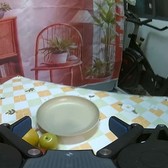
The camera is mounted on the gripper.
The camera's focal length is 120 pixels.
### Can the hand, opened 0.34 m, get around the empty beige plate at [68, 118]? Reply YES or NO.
YES

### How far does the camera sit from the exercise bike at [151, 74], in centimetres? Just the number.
89.7

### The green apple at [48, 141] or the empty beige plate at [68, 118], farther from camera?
empty beige plate

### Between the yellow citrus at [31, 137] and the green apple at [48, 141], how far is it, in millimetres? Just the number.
41

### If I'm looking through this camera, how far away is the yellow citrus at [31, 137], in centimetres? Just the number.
25.4

